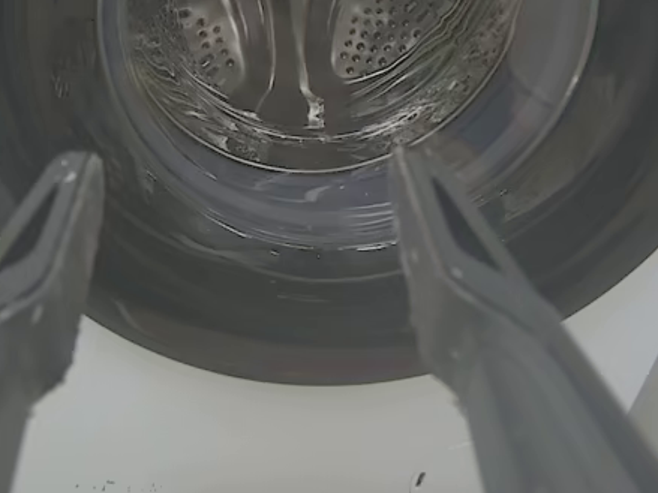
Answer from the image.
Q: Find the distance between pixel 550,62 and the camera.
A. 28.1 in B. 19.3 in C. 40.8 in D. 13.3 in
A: B.
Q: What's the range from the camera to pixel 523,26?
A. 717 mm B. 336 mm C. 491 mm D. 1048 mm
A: C.
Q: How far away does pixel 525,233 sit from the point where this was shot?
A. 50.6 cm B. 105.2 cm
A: A.
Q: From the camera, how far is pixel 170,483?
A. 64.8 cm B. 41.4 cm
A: A.
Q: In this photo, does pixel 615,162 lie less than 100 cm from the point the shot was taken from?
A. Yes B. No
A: A.
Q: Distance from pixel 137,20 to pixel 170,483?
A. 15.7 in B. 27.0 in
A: A.
